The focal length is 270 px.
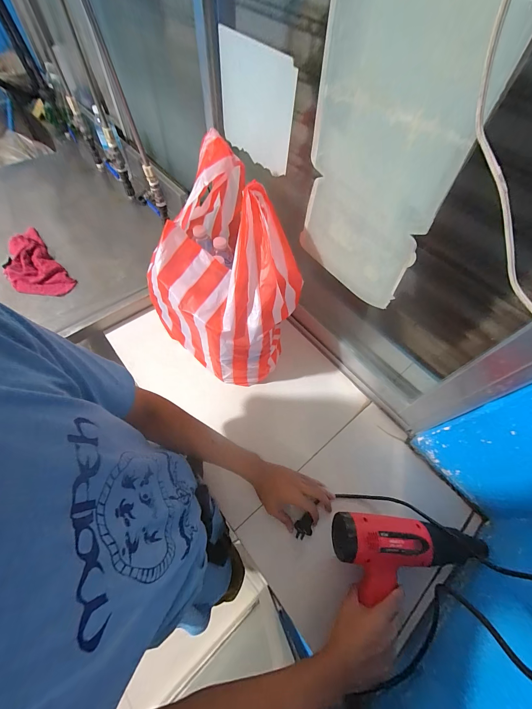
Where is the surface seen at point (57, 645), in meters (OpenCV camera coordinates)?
(-0.133, 0.185, 0.175)

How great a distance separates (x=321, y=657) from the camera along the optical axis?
362 mm

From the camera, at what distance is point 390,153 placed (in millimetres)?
384

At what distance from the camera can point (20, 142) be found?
1.252m

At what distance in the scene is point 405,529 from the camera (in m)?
0.467

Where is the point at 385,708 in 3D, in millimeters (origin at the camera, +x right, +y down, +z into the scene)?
(173, 514, 398)

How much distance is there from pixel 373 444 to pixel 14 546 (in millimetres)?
636

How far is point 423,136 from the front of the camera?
1.123 ft

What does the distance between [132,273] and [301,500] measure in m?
0.747

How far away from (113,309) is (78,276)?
0.191 meters

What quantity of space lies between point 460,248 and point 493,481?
1.613ft

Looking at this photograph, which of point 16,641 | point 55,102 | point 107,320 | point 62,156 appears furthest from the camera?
point 62,156

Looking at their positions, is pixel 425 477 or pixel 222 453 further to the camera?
pixel 425 477

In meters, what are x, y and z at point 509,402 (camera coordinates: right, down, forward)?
(0.357, 0.070, 0.401)

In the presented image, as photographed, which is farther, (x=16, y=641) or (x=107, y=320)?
(x=107, y=320)

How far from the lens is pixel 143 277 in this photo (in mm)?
787

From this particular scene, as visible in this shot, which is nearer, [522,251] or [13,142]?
[522,251]

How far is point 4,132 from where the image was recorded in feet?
4.100

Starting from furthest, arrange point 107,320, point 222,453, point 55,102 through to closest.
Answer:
point 55,102, point 107,320, point 222,453

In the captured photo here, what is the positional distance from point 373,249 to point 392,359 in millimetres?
377

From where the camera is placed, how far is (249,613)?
108.6 cm

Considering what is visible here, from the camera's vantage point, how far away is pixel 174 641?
3.348 feet

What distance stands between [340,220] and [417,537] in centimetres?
56.7
